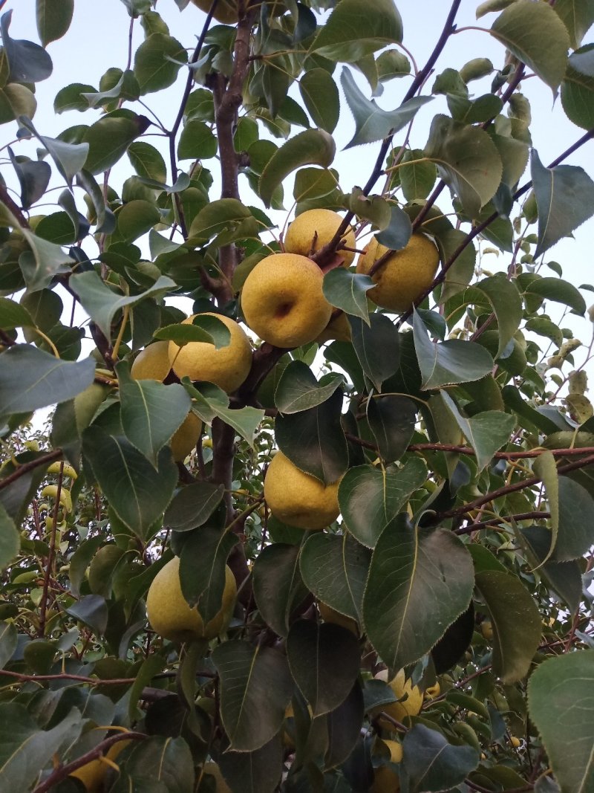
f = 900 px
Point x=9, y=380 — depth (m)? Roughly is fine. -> Estimated at 0.55 m.
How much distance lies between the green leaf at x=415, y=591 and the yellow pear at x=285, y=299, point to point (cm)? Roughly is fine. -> It's about 25 cm.
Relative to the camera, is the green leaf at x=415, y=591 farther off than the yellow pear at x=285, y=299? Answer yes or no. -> no
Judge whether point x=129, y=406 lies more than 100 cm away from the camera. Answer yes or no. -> no
